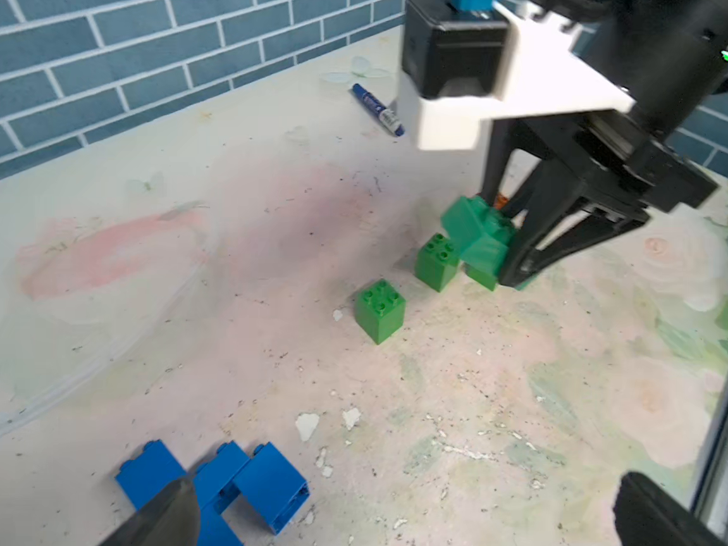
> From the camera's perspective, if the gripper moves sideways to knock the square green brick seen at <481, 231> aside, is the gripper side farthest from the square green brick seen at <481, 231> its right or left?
left
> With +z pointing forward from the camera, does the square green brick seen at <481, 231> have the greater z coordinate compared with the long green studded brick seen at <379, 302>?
no
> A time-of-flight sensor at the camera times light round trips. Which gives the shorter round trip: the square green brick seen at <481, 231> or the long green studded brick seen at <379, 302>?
the square green brick
